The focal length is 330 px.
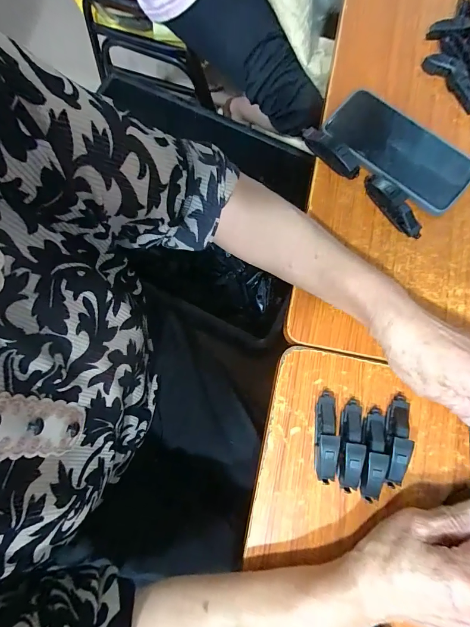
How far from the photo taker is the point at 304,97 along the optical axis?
664mm

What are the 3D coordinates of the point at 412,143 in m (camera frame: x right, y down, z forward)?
(0.192, -0.183, 0.365)

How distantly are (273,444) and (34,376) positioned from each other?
0.216 metres

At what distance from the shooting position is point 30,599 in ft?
0.819

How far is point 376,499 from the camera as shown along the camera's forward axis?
0.306 m

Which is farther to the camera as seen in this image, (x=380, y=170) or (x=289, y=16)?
(x=289, y=16)

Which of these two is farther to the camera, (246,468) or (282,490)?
(246,468)

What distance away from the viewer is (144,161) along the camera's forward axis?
24.5 centimetres

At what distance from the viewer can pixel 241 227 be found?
32.3 centimetres

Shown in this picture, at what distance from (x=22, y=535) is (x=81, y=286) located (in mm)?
174

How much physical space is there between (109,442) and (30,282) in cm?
16.6

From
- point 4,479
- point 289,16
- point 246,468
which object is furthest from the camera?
point 289,16

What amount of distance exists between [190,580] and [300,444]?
152 mm

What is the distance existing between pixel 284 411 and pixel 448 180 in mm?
301

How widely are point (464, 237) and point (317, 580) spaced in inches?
14.19

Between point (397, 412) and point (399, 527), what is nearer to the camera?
point (399, 527)

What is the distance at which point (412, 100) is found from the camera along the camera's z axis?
0.426 metres

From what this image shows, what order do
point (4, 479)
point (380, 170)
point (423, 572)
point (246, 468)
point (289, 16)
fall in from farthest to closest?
point (289, 16), point (246, 468), point (380, 170), point (423, 572), point (4, 479)

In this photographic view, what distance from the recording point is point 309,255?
0.310 meters

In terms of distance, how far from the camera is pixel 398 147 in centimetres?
36.4

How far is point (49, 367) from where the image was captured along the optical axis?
0.756ft

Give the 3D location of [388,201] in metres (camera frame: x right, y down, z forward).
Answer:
(0.164, -0.119, 0.361)

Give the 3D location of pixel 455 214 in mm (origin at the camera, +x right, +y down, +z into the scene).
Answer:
(237, -106, 363)
